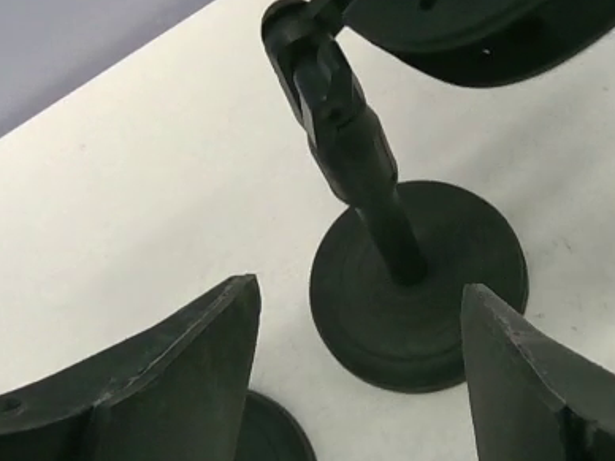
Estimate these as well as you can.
State whether the round-base stand at (392, 335) appears left or right of the gripper. Format: JSON
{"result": "right"}

if the hand moves 5 cm straight ahead, does it still fall short of the round-base stand at (392, 335)
Format: JSON
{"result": true}

